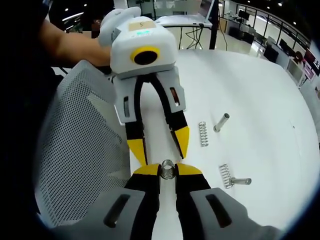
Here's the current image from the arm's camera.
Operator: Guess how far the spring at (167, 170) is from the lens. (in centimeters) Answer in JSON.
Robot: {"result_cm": 11.2}
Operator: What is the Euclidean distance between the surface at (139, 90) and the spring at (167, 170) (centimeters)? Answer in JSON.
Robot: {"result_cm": 11.1}
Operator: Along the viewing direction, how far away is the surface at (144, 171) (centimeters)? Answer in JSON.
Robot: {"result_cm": 8.9}
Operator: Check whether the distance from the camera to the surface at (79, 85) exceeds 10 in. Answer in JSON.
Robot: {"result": false}
